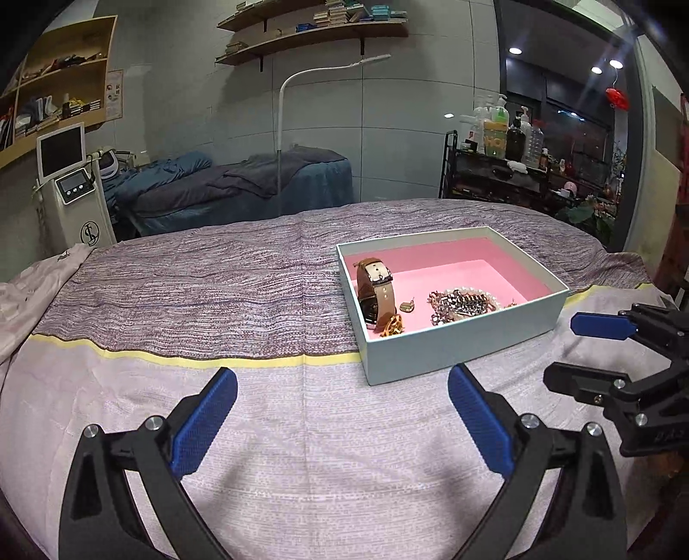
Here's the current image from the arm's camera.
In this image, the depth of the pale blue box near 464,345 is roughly 18.4 cm.
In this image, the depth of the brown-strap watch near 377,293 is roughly 21.7 cm.
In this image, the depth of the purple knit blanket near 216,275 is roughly 34.5 cm.
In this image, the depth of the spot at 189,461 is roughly 6.1 cm.
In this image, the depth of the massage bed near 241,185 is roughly 89.0 cm.
